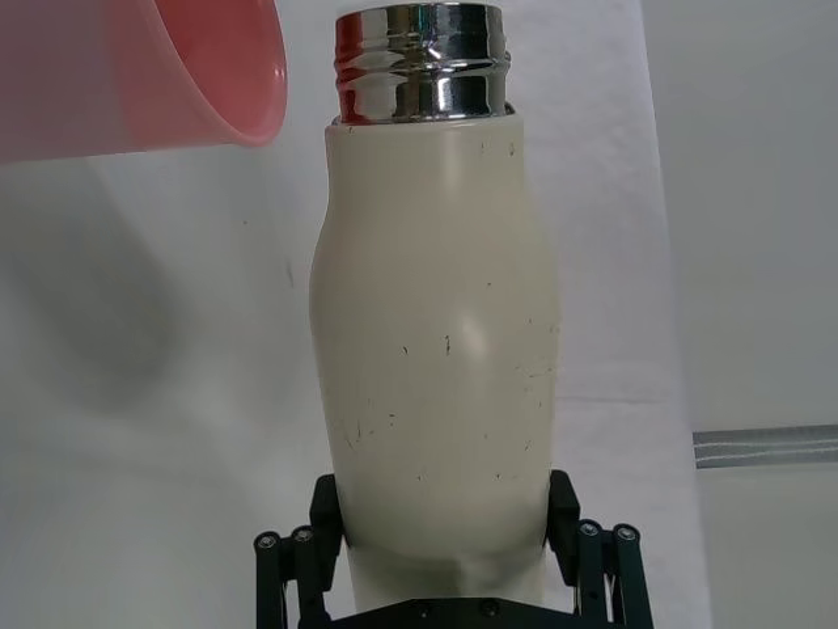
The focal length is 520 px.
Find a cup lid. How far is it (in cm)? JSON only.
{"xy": [422, 63], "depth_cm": 10.6}
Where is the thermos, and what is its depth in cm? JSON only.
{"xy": [440, 354], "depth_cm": 11.9}
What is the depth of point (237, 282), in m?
0.278
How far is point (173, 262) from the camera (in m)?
0.227
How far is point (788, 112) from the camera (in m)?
0.629
